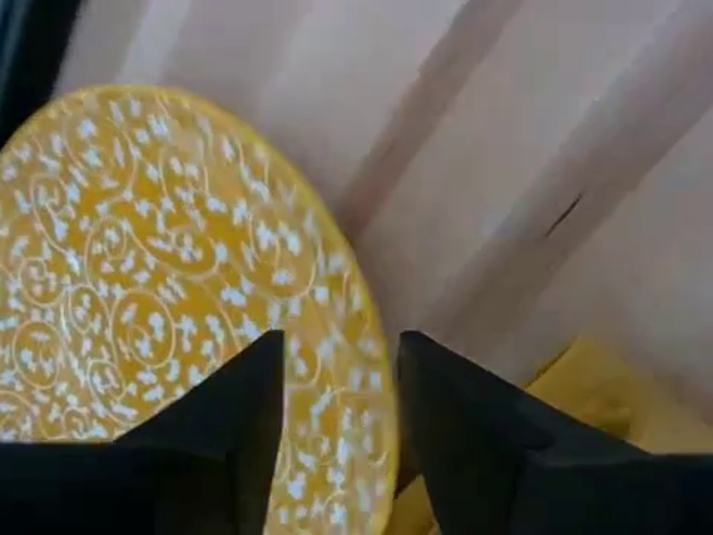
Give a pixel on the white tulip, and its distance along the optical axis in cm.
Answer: Not in the image.
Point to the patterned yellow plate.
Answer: (150, 297)
